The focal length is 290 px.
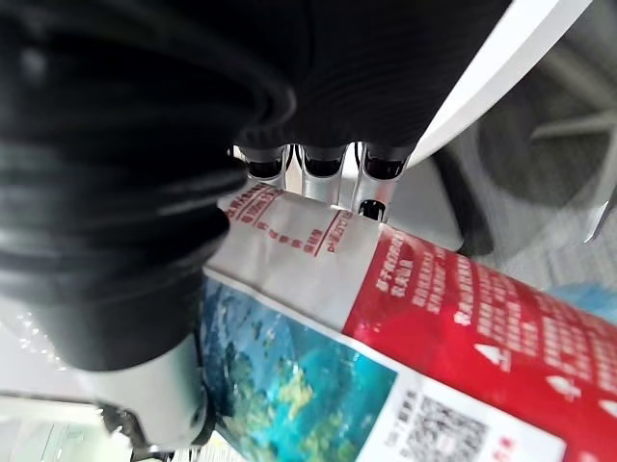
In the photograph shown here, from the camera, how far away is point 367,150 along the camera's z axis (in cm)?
11.7

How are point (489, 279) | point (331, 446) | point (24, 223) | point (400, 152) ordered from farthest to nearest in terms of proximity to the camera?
point (400, 152) > point (489, 279) > point (331, 446) > point (24, 223)

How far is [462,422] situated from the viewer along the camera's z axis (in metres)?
0.061

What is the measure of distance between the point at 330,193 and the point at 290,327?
9.3cm

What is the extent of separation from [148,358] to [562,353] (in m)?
0.092

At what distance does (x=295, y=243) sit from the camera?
86 millimetres

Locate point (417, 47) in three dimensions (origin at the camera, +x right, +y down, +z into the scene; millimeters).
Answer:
(21, -35, 52)

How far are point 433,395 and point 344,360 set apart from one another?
0.020 m

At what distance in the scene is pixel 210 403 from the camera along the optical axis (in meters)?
0.075

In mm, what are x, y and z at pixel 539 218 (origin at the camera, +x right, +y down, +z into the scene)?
(555, -57, 674)

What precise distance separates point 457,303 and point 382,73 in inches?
2.29

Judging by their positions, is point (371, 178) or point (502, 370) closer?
point (502, 370)

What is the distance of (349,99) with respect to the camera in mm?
62

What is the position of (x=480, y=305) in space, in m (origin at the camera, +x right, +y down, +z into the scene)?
(0.047, 0.016, 0.076)

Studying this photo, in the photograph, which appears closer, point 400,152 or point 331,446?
point 331,446

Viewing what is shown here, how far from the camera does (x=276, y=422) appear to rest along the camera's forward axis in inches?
2.68

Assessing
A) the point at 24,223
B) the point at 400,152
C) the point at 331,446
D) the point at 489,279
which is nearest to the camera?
the point at 24,223

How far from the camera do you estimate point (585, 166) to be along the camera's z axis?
0.605 meters

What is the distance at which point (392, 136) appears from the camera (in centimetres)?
7.8

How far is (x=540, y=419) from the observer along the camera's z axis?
0.060 meters

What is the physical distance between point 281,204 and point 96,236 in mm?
59

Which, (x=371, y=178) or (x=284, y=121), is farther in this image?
(x=371, y=178)

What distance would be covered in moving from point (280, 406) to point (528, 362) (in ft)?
0.191
